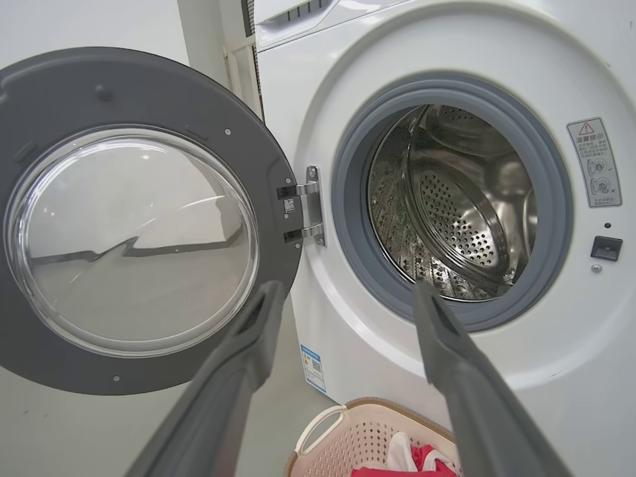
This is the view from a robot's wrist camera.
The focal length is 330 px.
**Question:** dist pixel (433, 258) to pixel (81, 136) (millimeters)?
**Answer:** 672 mm.

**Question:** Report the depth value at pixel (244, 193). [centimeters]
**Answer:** 48.0 cm.

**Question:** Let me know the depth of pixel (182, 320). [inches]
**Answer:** 18.7 in.

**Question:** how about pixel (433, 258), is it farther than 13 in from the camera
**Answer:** Yes.

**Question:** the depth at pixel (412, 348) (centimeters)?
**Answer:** 48.9 cm.

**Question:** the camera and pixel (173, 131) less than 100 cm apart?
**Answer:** Yes.

